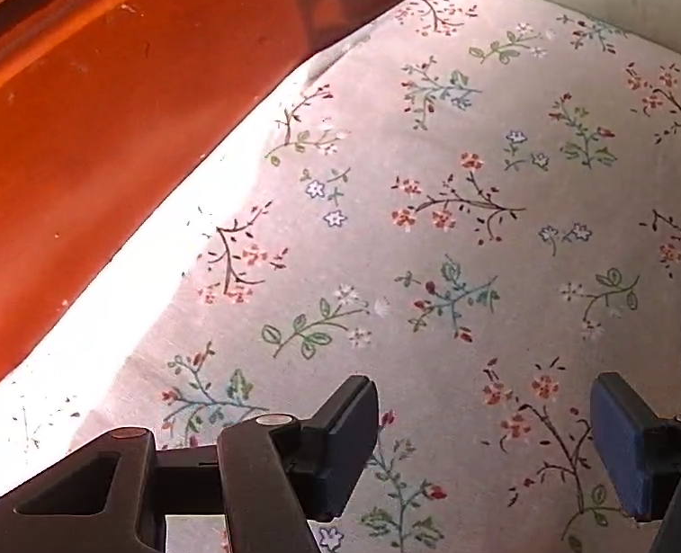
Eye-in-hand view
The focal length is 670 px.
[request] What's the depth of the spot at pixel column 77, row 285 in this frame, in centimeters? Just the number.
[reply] 30.1
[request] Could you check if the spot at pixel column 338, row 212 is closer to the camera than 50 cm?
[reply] Yep
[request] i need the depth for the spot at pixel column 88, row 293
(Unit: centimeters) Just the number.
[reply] 29.6
